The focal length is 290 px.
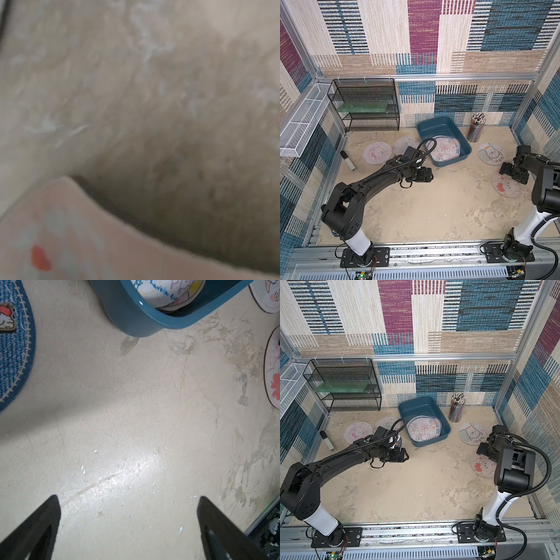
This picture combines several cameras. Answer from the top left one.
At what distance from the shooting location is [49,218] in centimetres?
8.9

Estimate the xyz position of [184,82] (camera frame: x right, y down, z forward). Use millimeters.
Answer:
(14, -15, 84)

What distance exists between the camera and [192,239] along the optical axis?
0.300 ft

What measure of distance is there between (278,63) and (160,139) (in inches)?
1.56

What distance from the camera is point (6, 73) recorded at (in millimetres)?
92

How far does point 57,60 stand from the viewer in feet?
0.293

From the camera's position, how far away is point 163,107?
86 mm

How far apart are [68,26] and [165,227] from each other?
0.062 meters

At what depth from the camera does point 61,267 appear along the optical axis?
0.288 ft

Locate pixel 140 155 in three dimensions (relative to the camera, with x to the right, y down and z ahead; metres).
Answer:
(0.001, 0.005, 0.090)

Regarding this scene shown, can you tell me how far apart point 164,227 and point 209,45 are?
0.053m

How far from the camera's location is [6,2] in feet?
0.291

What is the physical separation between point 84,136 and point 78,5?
34 millimetres

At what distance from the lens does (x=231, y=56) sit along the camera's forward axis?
0.081 m

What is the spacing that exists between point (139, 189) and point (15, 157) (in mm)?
39

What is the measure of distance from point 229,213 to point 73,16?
0.232ft

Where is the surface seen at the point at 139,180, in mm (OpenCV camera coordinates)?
(0, 12, 91)

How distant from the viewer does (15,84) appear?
92 millimetres
